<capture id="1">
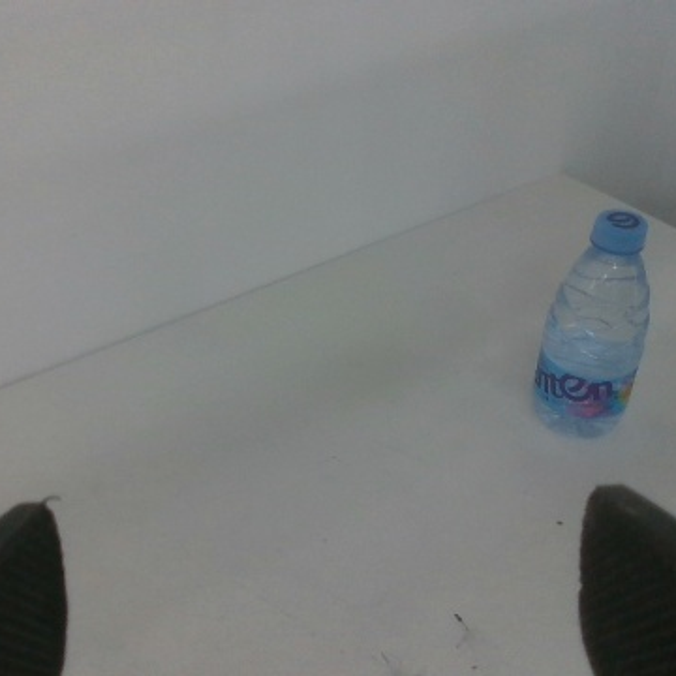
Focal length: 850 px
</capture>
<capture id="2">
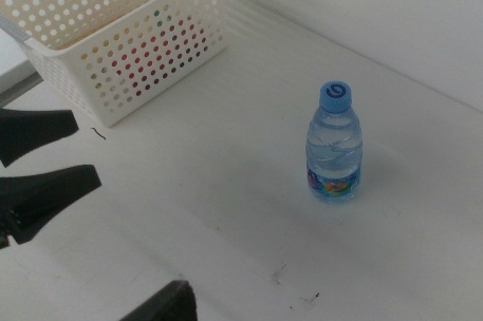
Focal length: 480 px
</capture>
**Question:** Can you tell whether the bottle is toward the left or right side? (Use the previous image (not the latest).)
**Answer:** right

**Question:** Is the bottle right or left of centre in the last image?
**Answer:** right

